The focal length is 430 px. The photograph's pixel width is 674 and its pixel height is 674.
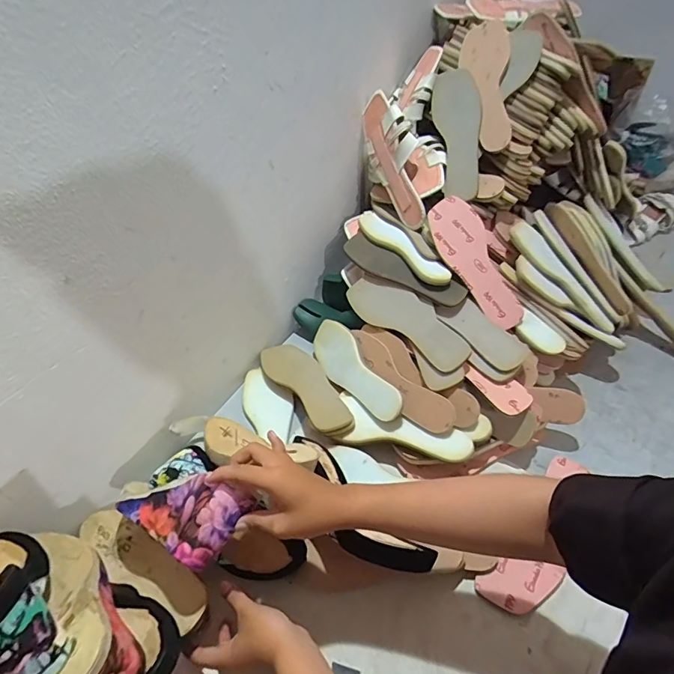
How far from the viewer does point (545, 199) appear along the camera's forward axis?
0.865 metres

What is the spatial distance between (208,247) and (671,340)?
2.677 feet

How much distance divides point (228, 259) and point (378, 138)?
1.164ft

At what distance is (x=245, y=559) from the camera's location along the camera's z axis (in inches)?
20.78

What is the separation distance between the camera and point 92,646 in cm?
32.4

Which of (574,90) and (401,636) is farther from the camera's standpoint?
(574,90)

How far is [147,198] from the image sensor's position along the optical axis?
47.3cm

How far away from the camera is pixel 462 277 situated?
686mm

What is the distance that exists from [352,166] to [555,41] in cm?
37.8

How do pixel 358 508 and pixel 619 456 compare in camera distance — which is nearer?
pixel 358 508

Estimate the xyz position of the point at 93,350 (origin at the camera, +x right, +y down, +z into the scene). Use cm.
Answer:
(-27.8, 1.5, 49.0)

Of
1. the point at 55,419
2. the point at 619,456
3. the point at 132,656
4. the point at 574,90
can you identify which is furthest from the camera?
the point at 574,90

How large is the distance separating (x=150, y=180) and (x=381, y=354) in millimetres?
408

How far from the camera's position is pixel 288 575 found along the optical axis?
53.6 cm

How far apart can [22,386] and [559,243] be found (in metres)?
0.803

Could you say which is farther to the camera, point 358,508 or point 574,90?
point 574,90

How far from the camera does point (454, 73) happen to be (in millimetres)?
714

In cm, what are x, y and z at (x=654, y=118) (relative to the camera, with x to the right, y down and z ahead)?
(71.6, -49.2, 96.3)

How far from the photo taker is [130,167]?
44.2cm

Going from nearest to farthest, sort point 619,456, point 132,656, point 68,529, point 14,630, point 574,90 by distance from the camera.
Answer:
1. point 14,630
2. point 132,656
3. point 68,529
4. point 619,456
5. point 574,90

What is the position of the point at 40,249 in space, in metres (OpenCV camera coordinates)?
(-0.273, -0.080, 0.393)

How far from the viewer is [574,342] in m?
0.653

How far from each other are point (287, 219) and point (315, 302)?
0.198m
